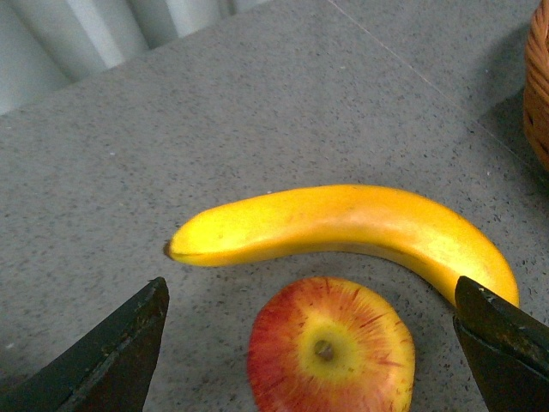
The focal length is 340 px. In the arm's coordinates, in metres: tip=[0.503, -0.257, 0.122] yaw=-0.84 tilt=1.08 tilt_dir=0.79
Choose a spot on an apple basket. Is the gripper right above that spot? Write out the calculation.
Apple basket: pixel (534, 136)
Where the gripper would land: (305, 316)
Offset right in the image ≈ 0.152 m
Offset up in the image ≈ 0.123 m
Image right, in the arm's axes = (cos(yaw), sin(yaw)) = (cos(-0.84), sin(-0.84)) = (0.667, -0.745)
Image up, in the arm's axes = (-sin(yaw), cos(yaw)) = (0.745, 0.667)
Move = offset right × image right + offset up × image up = 0.152 × (0.667, -0.745) + 0.123 × (0.745, 0.667) = (0.193, -0.031) m
Target = tip + move = (0.503, -0.257) + (0.193, -0.031) = (0.696, -0.288) m
Distance to move = √(0.193² + (-0.031)²) = 0.195 m
Lined up (within 0.02 m)? 0.195 ≥ 0.02, so no
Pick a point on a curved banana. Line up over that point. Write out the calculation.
Curved banana: pixel (395, 225)
Where the gripper would land: (305, 316)
Offset right in the image ≈ 0.047 m
Offset up in the image ≈ 0.051 m
Image right, in the arm's axes = (cos(yaw), sin(yaw)) = (cos(-0.84), sin(-0.84)) = (0.667, -0.745)
Image up, in the arm's axes = (-sin(yaw), cos(yaw)) = (0.745, 0.667)
Move = offset right × image right + offset up × image up = 0.047 × (0.667, -0.745) + 0.051 × (0.745, 0.667) = (0.069, -0.001) m
Target = tip + move = (0.503, -0.257) + (0.069, -0.001) = (0.572, -0.258) m
Distance to move = √(0.069² + (-0.001)²) = 0.069 m
Lined up already (within 0.02 m)? 0.069 ≥ 0.02, so no
